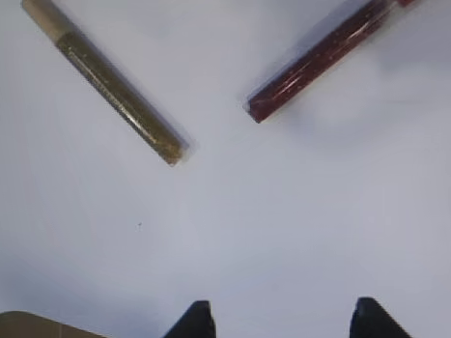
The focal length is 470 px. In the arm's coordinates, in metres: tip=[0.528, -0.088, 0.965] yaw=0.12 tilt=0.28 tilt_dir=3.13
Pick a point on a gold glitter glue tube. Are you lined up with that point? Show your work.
Gold glitter glue tube: at (79, 50)
Spot straight below the gripper: (355, 149)
Offset right in the picture ≈ -0.166 m
Offset up in the picture ≈ 0.050 m
Picture right, in the arm's axes = (cos(yaw), sin(yaw)) = (cos(0.12), sin(0.12)) = (0.993, 0.120)
Picture up, in the arm's axes = (-sin(yaw), cos(yaw)) = (-0.120, 0.993)
Move = offset right * picture right + offset up * picture up = -0.166 * (0.993, 0.120) + 0.050 * (-0.120, 0.993) = (-0.171, 0.030) m
New position = tip + move = (0.528, -0.088) + (-0.171, 0.030) = (0.357, -0.058) m
Distance to move = sqrt((-0.171)^2 + 0.030^2) = 0.174 m
Lined up (within 0.02 m)? 0.174 >= 0.02, so no
